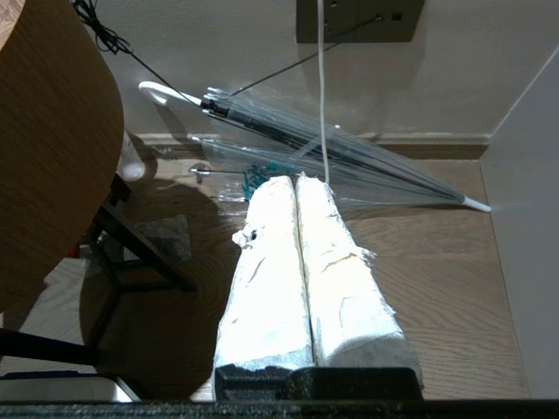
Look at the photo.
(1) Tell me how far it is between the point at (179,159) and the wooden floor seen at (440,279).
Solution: Estimated: 62.0 cm.
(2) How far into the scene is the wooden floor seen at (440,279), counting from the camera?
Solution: That's 72.7 cm.
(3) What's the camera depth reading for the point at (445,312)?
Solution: It's 70.2 cm away.
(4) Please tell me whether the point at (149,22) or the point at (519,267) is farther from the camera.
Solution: the point at (519,267)
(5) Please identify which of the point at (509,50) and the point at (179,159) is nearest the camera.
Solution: The point at (509,50) is in front.
